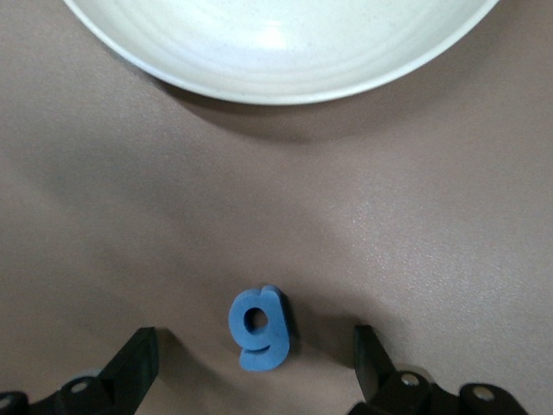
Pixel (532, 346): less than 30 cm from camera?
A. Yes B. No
A
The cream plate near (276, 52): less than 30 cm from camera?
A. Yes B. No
A
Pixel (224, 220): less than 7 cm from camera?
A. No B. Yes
A
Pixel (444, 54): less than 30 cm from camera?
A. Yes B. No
A
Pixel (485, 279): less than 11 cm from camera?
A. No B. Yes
A
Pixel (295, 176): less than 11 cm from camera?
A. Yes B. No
B
